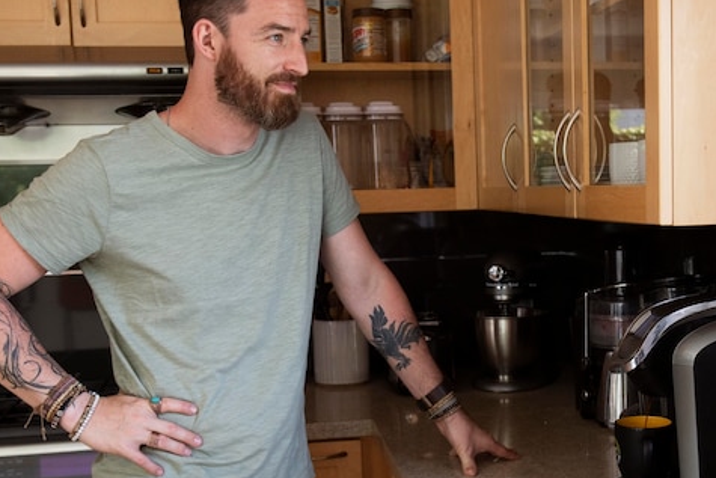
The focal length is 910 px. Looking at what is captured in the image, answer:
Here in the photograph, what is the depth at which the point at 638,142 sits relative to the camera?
52.3 inches

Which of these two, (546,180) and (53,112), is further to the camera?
(53,112)

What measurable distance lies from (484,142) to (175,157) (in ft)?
3.13

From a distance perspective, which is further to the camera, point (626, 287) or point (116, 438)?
point (626, 287)

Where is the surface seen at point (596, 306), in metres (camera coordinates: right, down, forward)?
(0.46, 0.13, 1.76)

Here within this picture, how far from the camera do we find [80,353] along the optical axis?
2527mm

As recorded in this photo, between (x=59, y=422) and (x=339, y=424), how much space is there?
2.44ft

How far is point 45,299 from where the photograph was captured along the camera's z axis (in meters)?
2.51

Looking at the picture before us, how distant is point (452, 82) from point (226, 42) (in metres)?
0.90

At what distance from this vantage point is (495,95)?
83.9 inches

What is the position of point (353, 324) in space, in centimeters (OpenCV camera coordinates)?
(-1, 22, 235)

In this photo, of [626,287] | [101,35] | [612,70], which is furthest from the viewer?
[101,35]

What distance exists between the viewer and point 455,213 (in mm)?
2643

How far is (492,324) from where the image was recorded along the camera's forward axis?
2142mm

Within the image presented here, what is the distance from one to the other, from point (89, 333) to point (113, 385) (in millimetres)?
213

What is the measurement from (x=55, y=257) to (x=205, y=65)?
410 millimetres

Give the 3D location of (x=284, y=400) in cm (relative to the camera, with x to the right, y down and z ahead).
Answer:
(-12, 27, 154)

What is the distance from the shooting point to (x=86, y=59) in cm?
209

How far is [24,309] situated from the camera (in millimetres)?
2500

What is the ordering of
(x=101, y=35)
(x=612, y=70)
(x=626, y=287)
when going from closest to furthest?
(x=612, y=70) < (x=626, y=287) < (x=101, y=35)

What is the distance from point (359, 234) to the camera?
1770mm

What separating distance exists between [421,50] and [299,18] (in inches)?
34.2

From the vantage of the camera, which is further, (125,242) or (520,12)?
(520,12)
